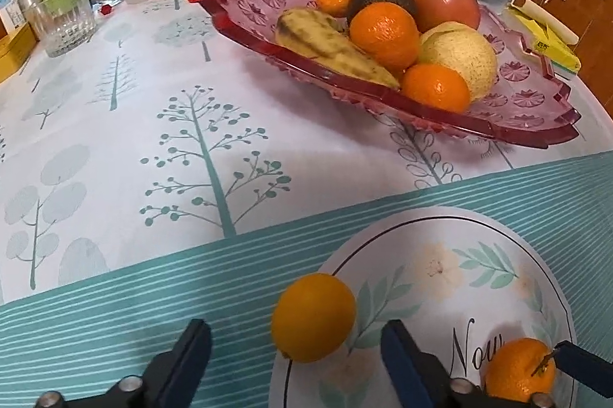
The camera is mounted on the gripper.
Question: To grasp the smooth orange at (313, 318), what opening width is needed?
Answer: 3.6 cm

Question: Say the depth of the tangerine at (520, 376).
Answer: 9.7 cm

